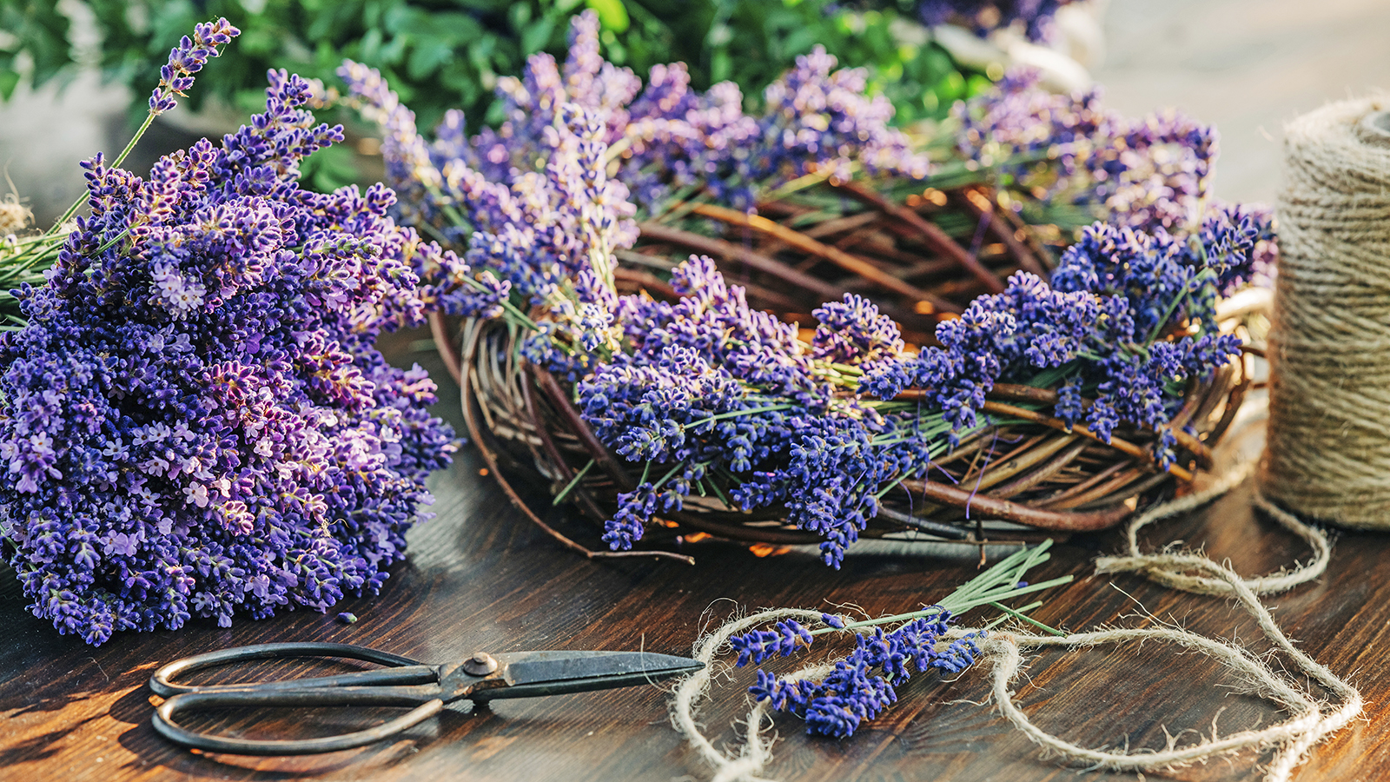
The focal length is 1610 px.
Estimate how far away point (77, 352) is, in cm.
47.1
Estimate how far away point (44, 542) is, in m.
0.467
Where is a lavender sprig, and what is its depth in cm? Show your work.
Location: (886, 649)
Endpoints: (757, 699), (1069, 576)
Apparent size = √((1069 − 757)² + (699 − 576)²) = 335 px
Physical size ≈ 10.0 cm
Depth = focal length × physical size / apparent size = 1610 × 10.0 / 335 = 48.1 cm
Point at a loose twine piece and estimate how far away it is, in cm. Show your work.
Location: (1011, 663)
Endpoints: (671, 707), (1350, 685)
Apparent size = √((1350 − 671)² + (707 − 685)²) = 679 px
Physical size ≈ 20.3 cm
Depth = focal length × physical size / apparent size = 1610 × 20.3 / 679 = 48.1 cm
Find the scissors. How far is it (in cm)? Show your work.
Location: (393, 689)
Endpoints: (155, 714), (701, 664)
Apparent size = √((701 − 155)² + (714 − 664)²) = 548 px
Physical size ≈ 15.9 cm
Depth = focal length × physical size / apparent size = 1610 × 15.9 / 548 = 46.7 cm
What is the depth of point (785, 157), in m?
0.696
